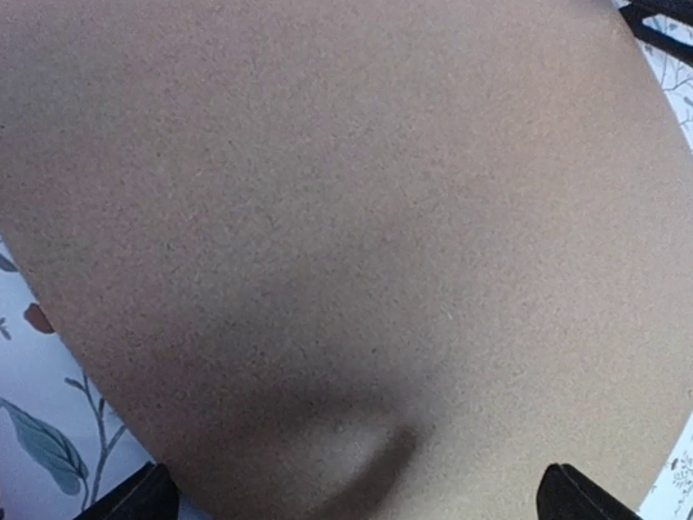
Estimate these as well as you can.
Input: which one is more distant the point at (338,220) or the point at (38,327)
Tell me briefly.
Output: The point at (338,220), by depth.
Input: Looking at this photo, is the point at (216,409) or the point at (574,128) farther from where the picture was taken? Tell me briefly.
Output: The point at (574,128) is more distant.
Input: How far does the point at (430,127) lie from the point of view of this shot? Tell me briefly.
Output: It's 13.7 centimetres away.
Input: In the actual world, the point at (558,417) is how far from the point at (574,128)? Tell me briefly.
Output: Somewhere around 12.0 centimetres.
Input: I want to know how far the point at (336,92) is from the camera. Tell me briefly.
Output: I'd say 12.6 centimetres.
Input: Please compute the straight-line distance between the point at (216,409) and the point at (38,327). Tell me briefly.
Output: I get 5.0 centimetres.
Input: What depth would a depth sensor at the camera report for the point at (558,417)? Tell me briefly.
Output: It's roughly 14.5 centimetres from the lens.
